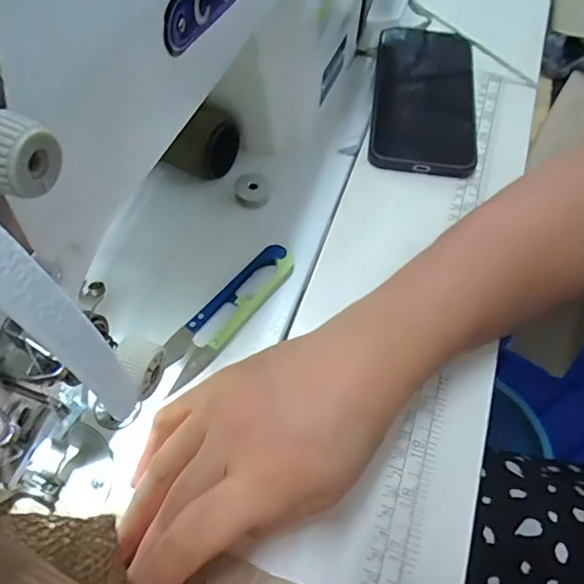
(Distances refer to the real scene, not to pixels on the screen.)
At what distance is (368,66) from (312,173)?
0.475 feet

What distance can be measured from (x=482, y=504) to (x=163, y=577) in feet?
0.937

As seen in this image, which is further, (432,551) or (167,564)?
(432,551)

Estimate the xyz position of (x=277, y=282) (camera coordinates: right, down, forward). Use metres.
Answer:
(-0.009, -0.006, 0.326)

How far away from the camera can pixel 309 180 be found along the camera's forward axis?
14.76 inches

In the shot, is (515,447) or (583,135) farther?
(515,447)

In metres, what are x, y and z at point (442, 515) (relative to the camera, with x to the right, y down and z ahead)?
(0.075, 0.111, 0.260)

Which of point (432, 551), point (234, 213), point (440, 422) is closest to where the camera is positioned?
point (432, 551)

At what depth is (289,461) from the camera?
0.209 metres

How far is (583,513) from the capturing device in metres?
0.404

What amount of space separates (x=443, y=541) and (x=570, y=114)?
0.377 metres

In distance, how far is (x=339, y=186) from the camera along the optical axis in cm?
37.7

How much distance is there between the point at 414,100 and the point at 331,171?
0.098m

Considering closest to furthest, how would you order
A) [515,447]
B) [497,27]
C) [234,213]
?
1. [234,213]
2. [497,27]
3. [515,447]

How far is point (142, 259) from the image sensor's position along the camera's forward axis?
13.09 inches

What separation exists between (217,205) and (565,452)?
0.756m

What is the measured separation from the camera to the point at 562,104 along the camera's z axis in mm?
456

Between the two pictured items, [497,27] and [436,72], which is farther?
[497,27]

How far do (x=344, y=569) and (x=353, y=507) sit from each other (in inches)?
1.13

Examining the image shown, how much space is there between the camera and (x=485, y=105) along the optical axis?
0.428 meters

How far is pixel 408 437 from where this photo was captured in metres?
0.280

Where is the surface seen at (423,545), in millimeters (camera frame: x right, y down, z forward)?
(63, 122, 253)

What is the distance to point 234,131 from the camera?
365 mm
